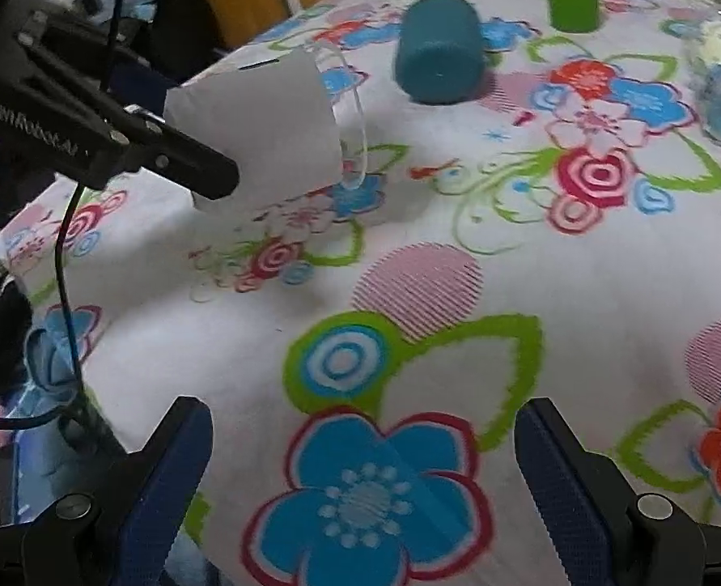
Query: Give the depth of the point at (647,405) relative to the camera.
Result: Around 16 cm
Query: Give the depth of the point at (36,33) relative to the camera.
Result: Around 13 cm
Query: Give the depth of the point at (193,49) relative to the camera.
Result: Around 99 cm
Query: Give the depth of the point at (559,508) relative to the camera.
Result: Around 9 cm
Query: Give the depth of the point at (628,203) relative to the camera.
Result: Around 23 cm
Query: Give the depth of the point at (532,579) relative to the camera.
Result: Around 13 cm
